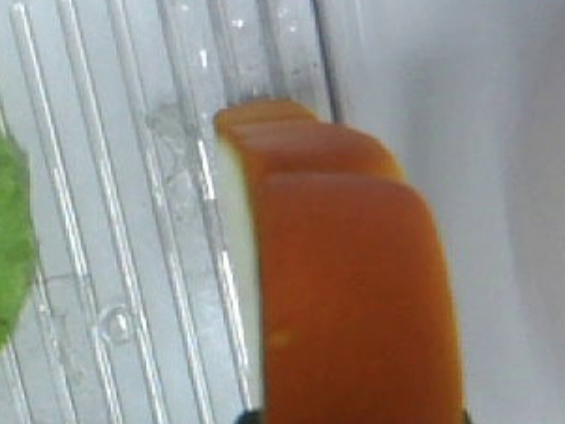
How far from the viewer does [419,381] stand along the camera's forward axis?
3.28 inches

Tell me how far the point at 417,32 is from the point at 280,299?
13.2 cm

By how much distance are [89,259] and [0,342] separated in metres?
0.029

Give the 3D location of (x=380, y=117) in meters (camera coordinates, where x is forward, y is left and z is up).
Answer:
(0.210, -0.022, 0.022)

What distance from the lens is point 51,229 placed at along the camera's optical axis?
0.223 meters

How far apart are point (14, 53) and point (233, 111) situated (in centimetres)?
5.4

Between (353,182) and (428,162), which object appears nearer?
(353,182)

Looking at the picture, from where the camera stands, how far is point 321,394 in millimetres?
82

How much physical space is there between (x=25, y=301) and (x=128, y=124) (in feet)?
0.163

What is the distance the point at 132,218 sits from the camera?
0.723 feet

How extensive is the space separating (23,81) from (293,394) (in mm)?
155

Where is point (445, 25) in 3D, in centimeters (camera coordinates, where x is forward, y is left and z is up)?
(20.5, -3.6, 4.2)

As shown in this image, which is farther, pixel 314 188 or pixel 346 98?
pixel 346 98

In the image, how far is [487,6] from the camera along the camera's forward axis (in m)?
0.203

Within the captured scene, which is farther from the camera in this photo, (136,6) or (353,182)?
(136,6)

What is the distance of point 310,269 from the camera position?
88 millimetres

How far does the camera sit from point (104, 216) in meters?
0.221

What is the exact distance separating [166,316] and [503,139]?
89 millimetres

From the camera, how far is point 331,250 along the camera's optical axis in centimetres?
8.9

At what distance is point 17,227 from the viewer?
0.221 meters

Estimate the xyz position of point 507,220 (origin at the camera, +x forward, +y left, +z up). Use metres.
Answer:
(0.210, -0.052, -0.002)
